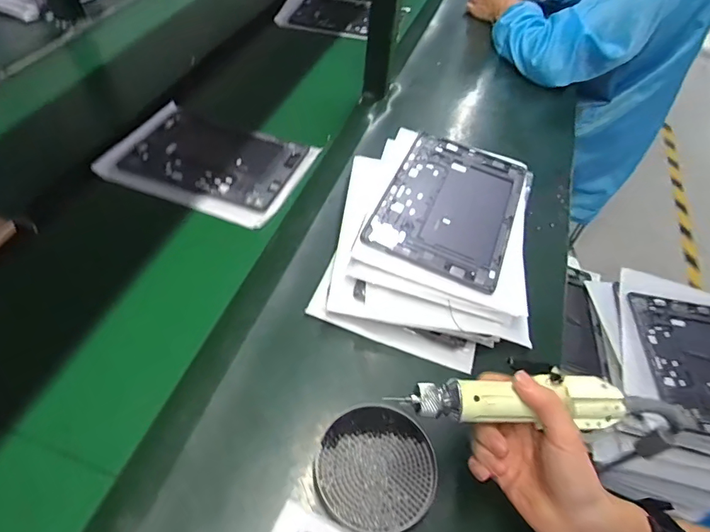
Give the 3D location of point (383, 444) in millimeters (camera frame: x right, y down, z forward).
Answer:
(27, 176, 444)

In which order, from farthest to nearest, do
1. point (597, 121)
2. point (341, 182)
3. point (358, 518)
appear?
point (597, 121) → point (341, 182) → point (358, 518)

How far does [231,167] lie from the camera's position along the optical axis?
2.264 feet

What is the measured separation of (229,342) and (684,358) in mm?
689

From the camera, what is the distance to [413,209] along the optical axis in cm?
58.0

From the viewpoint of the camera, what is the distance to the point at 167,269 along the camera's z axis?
0.57 m

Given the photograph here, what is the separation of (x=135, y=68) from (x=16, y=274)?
71.6cm

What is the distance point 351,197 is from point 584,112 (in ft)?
2.46

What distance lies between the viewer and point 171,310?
1.796 ft

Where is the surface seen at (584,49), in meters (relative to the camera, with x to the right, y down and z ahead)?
(0.430, -0.407, 0.859)

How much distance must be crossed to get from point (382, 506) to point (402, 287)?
0.23m

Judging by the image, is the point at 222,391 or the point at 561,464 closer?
the point at 561,464

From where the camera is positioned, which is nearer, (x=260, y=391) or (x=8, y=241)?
(x=260, y=391)

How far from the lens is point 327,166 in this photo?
703 millimetres

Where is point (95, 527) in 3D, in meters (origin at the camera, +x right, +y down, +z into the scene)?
(-0.218, 0.220, 0.370)

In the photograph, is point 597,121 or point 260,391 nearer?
point 260,391

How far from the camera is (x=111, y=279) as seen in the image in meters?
0.55

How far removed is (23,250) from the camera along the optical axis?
562 mm

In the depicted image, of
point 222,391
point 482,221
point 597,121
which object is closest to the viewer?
point 222,391

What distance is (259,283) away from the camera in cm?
54.6

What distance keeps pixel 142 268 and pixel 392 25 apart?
530mm

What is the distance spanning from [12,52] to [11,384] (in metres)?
0.78

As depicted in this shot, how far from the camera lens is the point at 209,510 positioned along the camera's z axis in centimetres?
39.6
